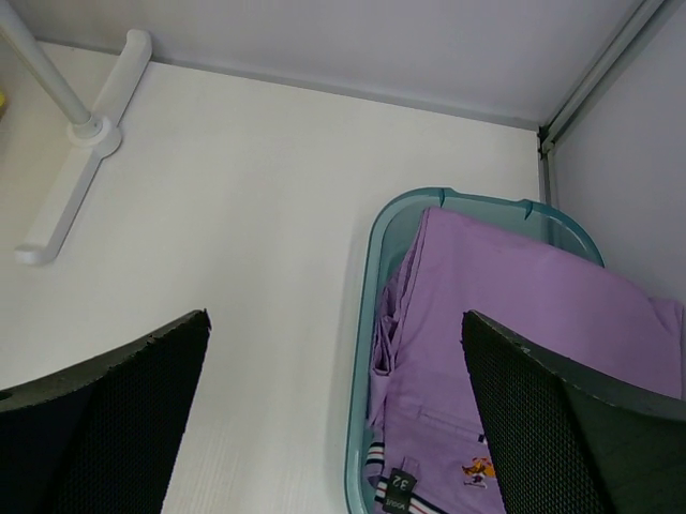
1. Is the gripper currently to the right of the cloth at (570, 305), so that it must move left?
No
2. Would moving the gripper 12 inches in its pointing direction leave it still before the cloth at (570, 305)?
No
